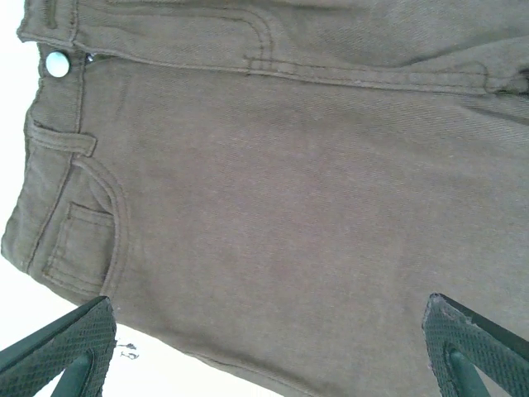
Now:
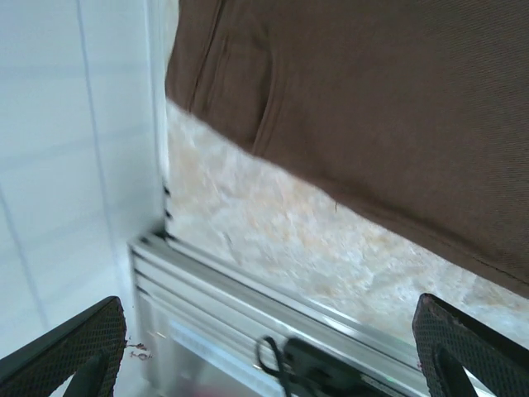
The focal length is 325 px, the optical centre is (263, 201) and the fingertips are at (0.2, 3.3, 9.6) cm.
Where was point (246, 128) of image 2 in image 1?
[89, 288]
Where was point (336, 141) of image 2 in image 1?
[177, 297]
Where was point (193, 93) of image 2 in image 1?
[33, 253]
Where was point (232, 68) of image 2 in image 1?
[75, 232]
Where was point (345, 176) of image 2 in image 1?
[189, 328]
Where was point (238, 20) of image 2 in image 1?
[83, 190]
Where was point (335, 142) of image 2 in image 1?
[177, 298]
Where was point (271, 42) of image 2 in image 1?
[114, 211]
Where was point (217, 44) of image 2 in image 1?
[61, 210]
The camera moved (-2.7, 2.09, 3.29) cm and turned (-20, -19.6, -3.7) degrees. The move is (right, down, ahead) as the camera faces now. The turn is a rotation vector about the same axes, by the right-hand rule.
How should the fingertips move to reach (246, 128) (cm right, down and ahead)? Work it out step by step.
In image 1: (89, 288)
Lens distortion: small
With the camera's turn undone = (89, 288) rotated by (20, 19.6, 3.7) degrees = (216, 162)
Parallax in y = 162 - 128 = 34 px
Pixels from centre = 162 - 201 = -39 px
Depth = (focal length · move down - pixels from centre · move ahead) / parallax = (325 · 2.09 - (-39) · 3.29) / 34 = (679.25 - (-128.31)) / 34 = 807.56 / 34 = 23.8 cm
Right of the camera = (x - centre x) · depth / focal length = (246 - 263) · 23.8 / 325 = -1.2 cm
Down from the camera = (y - centre y) · depth / focal length = (128 - 201) · 23.8 / 325 = -5.3 cm
Offset = (right, down, depth) - fingertips = (-1.2, -5.3, 23.8) - (0.2, 3.3, 9.6) = (-1.4, -8.6, 14.2) cm
Would the fingertips close on that exact spot? no
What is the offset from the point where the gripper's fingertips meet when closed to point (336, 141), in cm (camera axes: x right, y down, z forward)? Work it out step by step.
In image 1: (177, 297)
Lens distortion: small
With the camera's turn undone = (177, 297) rotated by (20, 19.6, 3.7) degrees = (290, 177)
Parallax in x = 290 - 336 = -46 px
Pixels from centre = 290 - 263 = 27 px
Depth = (focal length · move right - pixels from centre · move ahead) / parallax = (325 · (-2.7) - 27 · 3.29) / (-46) = (-877.5 - 88.83) / (-46) = -966.33 / (-46) = 21.0 cm
Right of the camera = (x - centre x) · depth / focal length = (336 - 263) · 21.0 / 325 = 4.7 cm
Down from the camera = (y - centre y) · depth / focal length = (141 - 201) · 21.0 / 325 = -3.9 cm
Offset = (right, down, depth) - fingertips = (4.7, -3.9, 21.0) - (0.2, 3.3, 9.6) = (4.5, -7.2, 11.4) cm
Would the fingertips close on that exact spot? no
